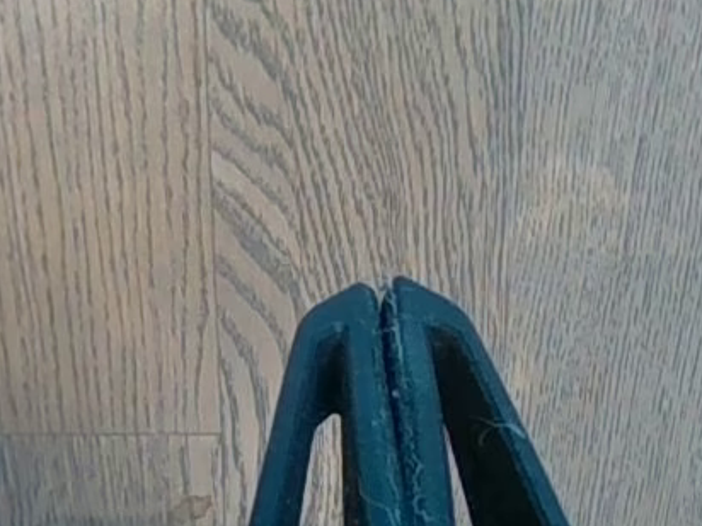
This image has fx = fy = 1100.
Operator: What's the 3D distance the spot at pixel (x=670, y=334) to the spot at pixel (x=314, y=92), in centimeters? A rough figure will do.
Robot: roughly 18 cm
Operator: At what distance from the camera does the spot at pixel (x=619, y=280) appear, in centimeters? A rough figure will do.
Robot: roughly 47 cm
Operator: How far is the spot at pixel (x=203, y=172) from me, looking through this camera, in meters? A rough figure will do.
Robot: roughly 0.45 m
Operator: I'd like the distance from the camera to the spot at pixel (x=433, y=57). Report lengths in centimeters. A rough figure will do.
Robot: roughly 44 cm
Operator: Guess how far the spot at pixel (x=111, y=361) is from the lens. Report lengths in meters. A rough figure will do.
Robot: roughly 0.48 m
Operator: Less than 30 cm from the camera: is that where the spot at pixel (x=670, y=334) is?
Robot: nope
